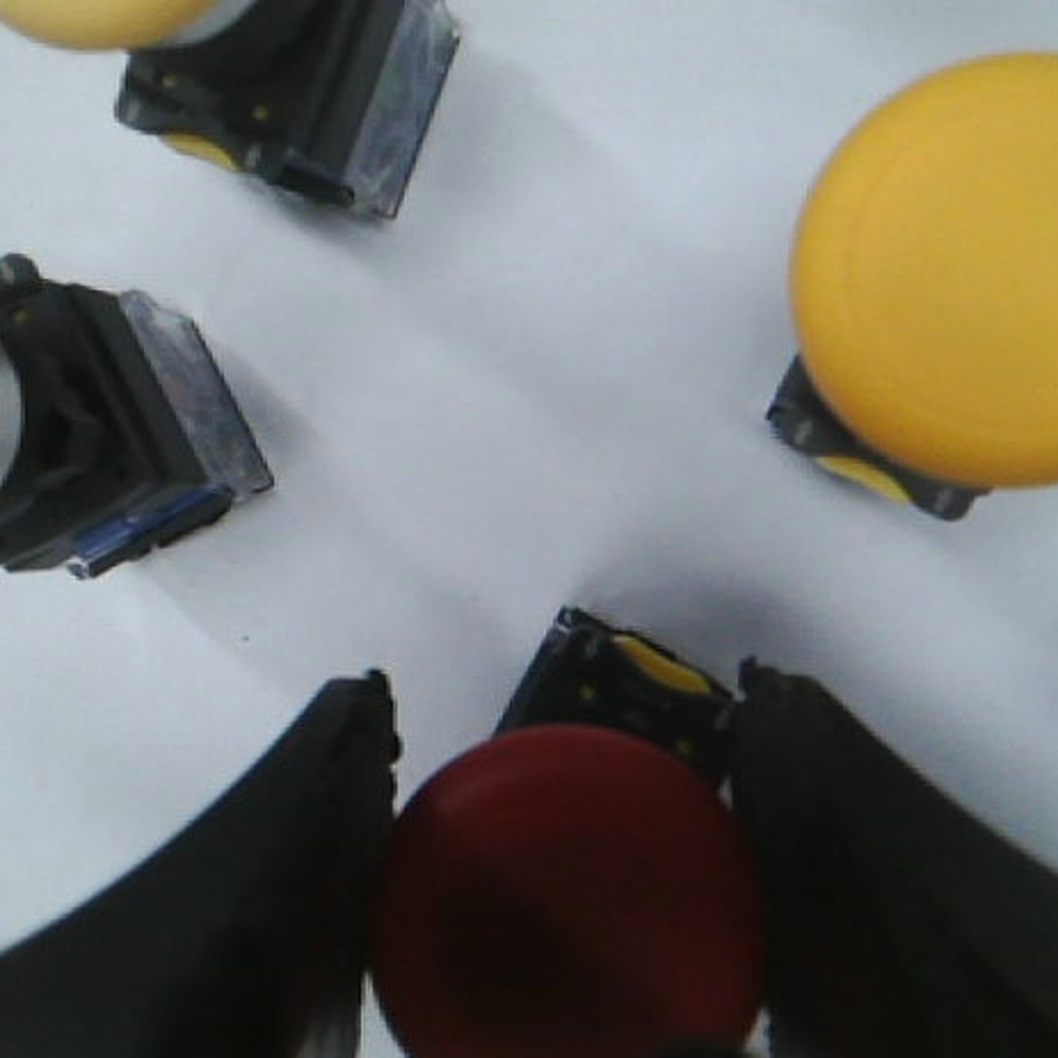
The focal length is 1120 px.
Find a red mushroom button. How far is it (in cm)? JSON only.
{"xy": [565, 901], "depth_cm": 10.3}
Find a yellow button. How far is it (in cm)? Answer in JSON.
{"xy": [1018, 268], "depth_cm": 9.7}
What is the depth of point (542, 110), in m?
0.18
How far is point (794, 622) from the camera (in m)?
0.17
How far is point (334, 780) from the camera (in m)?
0.10
